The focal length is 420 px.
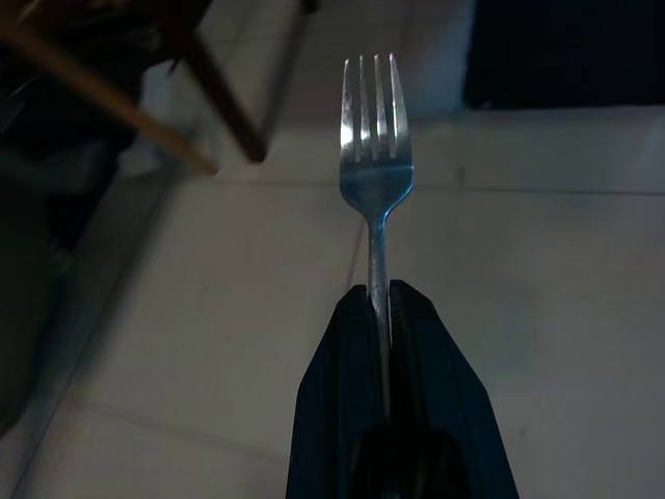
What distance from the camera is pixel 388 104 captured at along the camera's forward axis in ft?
0.463

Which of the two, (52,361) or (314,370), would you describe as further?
(52,361)

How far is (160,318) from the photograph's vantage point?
2.845 ft

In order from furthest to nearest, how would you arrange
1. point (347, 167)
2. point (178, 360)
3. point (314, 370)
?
point (178, 360)
point (347, 167)
point (314, 370)

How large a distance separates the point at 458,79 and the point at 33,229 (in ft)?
3.286

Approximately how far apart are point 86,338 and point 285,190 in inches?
20.89

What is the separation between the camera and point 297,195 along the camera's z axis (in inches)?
36.77

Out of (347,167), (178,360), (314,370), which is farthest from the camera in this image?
(178,360)

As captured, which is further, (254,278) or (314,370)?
(254,278)

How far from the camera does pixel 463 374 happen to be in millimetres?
73

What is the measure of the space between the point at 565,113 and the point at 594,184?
17.4cm

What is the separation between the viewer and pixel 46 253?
894 mm

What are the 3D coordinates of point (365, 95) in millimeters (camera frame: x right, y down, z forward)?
(11, -51, 145)

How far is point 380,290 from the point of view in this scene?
98 mm

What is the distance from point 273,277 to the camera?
0.845m

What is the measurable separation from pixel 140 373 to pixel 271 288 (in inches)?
12.12

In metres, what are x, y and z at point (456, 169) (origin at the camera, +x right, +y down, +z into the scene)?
(0.258, -0.156, 0.886)

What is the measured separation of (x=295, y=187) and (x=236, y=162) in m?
0.200

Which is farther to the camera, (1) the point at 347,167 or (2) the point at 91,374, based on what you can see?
(2) the point at 91,374

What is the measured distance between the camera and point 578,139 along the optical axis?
0.869 m

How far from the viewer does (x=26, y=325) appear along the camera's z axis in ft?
2.731

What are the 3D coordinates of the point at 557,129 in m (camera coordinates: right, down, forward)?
(0.471, -0.241, 0.885)
